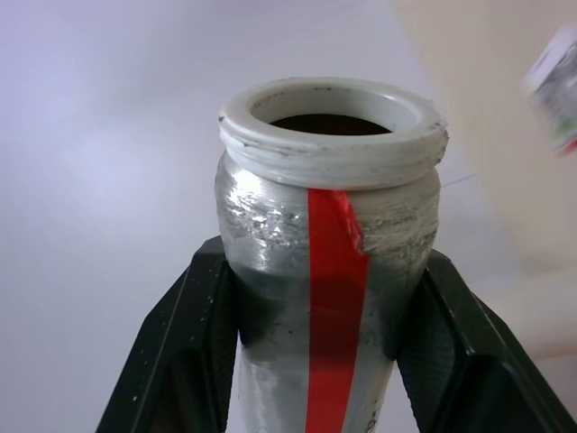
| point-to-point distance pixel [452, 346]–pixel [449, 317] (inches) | 0.2 |
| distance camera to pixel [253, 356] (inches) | 3.2 |
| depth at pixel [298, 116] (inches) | 2.9 |
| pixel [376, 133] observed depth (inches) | 2.9 |
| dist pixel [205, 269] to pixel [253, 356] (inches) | 1.0 |
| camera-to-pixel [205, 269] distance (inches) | 2.8 |
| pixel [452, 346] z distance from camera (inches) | 2.4 |
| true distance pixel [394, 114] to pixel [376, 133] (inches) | 0.2 |
